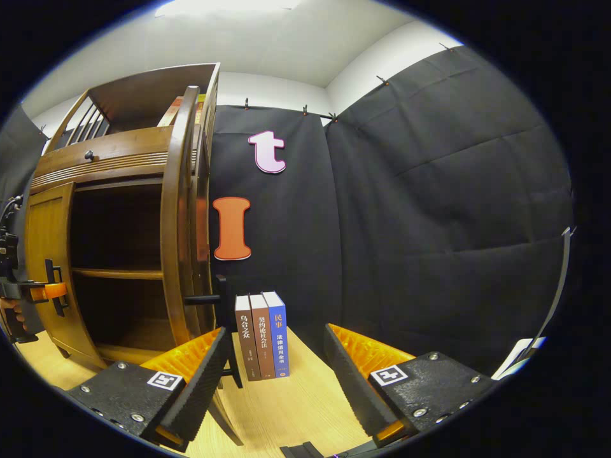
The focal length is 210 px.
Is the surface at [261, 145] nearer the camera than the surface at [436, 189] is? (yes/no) no
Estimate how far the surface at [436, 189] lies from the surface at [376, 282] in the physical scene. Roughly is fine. 521 millimeters
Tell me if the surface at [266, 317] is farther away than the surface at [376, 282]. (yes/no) no
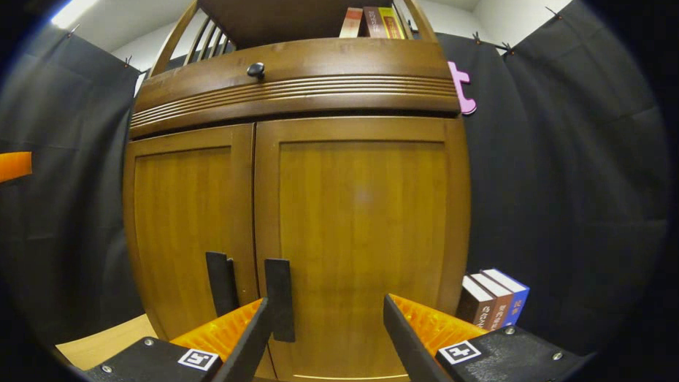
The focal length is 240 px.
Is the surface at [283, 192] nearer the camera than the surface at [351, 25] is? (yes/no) yes
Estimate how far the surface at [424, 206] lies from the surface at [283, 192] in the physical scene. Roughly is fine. 183 millimeters
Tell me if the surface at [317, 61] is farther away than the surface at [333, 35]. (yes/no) no
